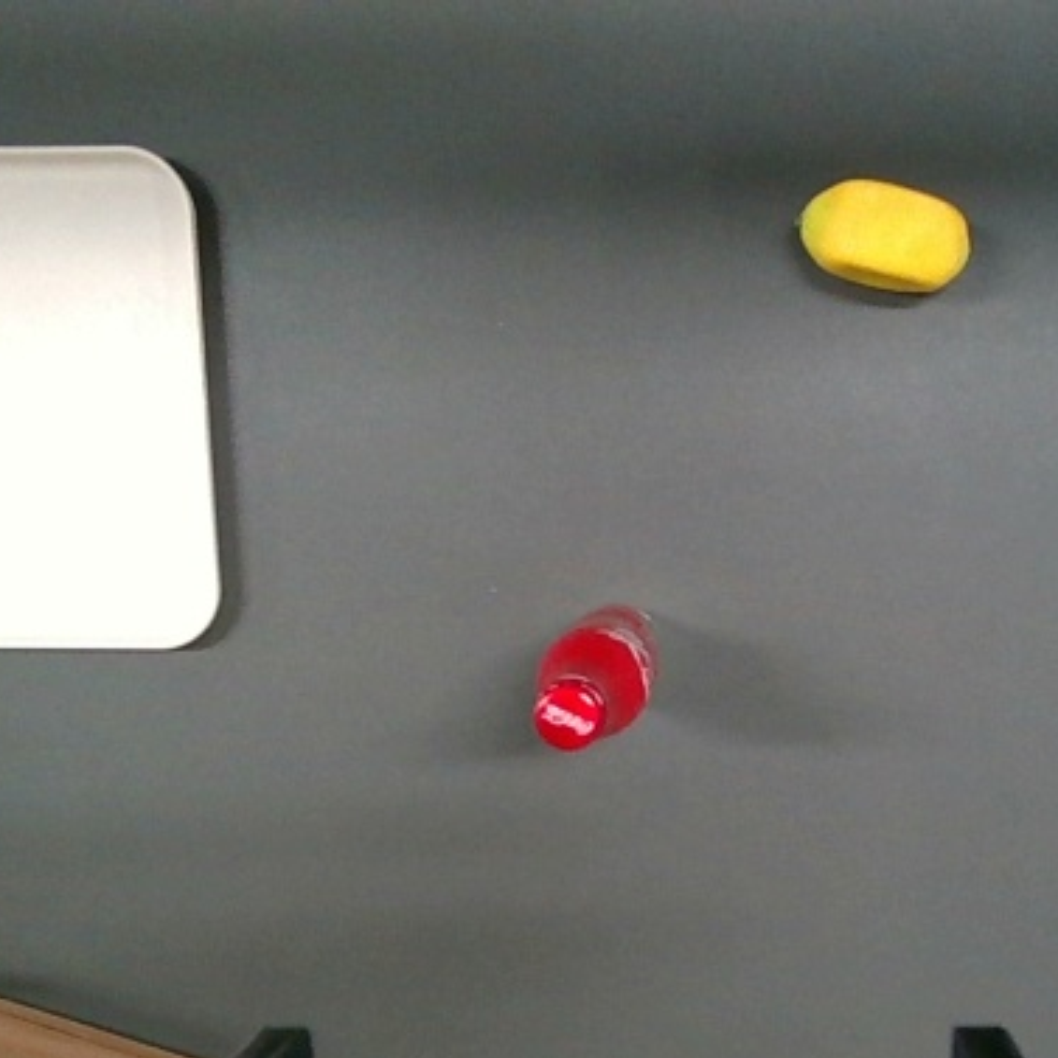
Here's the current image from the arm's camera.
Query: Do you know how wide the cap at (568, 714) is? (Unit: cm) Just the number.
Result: 2.8
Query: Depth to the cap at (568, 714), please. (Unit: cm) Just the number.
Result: 43.4
